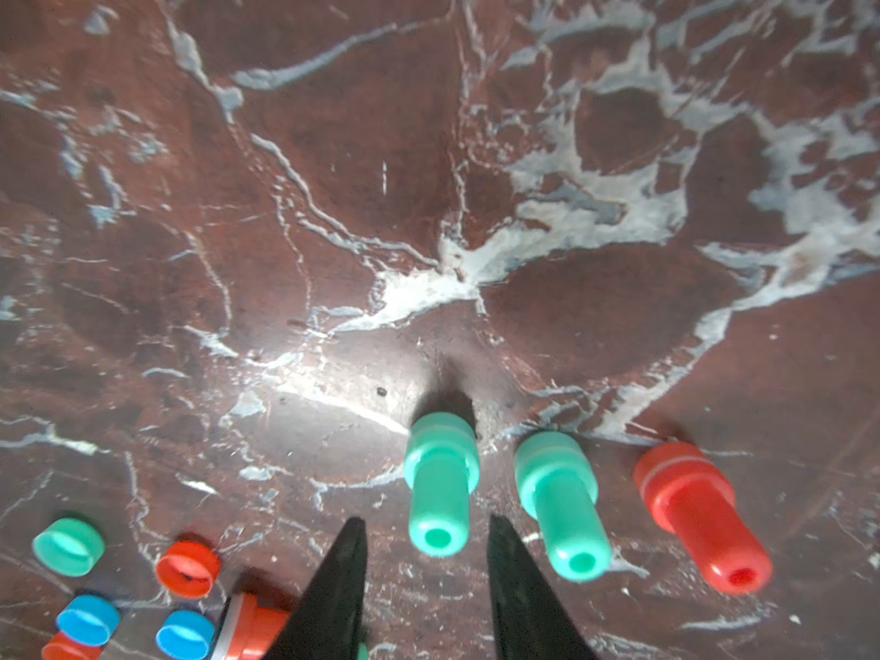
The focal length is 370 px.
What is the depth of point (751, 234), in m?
0.108
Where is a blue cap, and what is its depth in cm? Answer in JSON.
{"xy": [186, 633], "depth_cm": 19.0}
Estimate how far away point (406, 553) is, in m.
0.166
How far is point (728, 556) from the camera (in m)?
0.104
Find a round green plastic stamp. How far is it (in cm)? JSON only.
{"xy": [69, 546], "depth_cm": 17.0}
